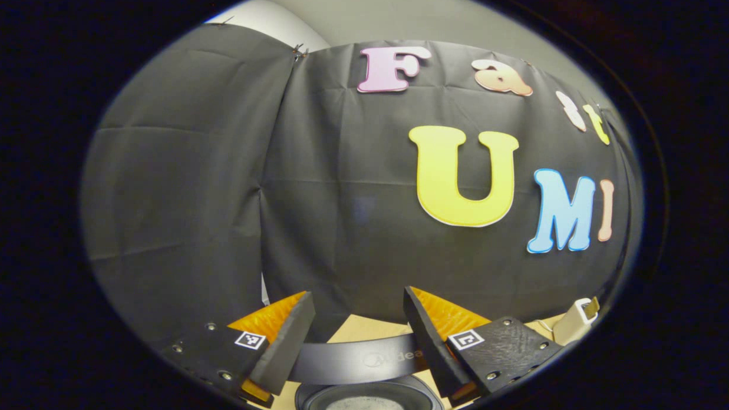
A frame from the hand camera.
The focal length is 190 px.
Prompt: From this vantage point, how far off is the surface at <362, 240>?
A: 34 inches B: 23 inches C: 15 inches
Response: B: 23 inches

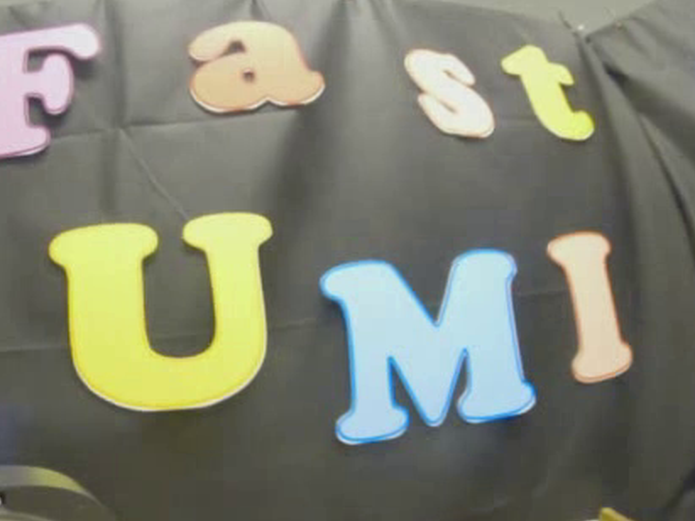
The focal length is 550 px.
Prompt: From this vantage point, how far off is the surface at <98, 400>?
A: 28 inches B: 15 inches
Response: A: 28 inches

